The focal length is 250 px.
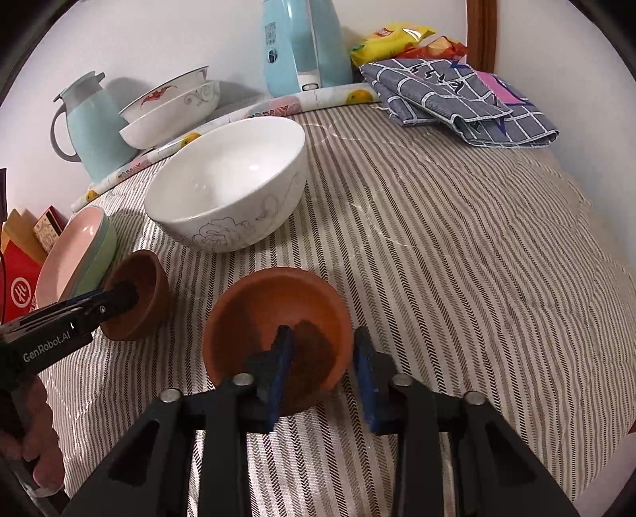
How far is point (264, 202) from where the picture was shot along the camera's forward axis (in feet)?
0.406

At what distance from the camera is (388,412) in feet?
0.218

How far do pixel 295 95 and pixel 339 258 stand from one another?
0.266 metres

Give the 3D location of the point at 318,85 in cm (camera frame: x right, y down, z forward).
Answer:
(-0.6, -27.3, 28.5)

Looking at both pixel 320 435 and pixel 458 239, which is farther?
pixel 458 239

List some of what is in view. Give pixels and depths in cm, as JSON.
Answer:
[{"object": "dark brown bowl", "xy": [137, 296], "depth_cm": 15.0}, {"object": "orange-brown bowl", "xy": [278, 318], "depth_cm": 12.9}]

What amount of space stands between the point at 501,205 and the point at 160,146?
455 mm

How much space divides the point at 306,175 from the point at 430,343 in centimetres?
12.8

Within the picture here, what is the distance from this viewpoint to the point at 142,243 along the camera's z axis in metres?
0.198

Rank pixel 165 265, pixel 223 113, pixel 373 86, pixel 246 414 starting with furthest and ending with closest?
pixel 223 113, pixel 373 86, pixel 165 265, pixel 246 414

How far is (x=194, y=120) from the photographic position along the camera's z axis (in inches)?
11.18

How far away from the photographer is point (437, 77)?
0.770 ft

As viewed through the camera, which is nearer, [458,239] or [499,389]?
[499,389]

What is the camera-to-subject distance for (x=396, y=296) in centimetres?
14.0

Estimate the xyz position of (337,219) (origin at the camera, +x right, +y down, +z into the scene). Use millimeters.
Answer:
(10, -37, 177)

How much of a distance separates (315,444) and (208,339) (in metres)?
0.076

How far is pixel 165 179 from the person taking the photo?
0.511 ft

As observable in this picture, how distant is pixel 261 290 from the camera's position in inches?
4.92
